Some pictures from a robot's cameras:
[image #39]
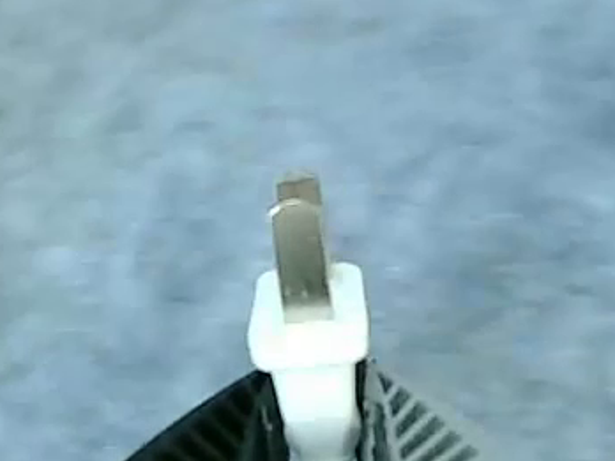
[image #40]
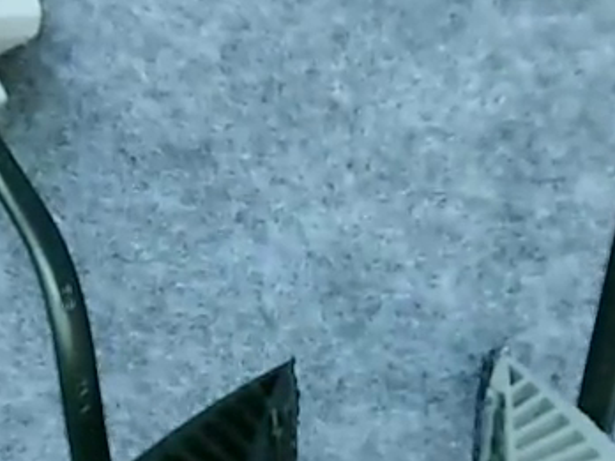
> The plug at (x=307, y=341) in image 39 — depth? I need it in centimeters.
10.6 cm.
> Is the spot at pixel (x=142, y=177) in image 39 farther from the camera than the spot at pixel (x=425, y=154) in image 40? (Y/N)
Y.
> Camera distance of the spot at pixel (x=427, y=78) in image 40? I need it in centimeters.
10.8 cm.
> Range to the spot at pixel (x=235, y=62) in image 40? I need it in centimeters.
11.3 cm.
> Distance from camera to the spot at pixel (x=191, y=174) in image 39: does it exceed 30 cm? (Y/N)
N.
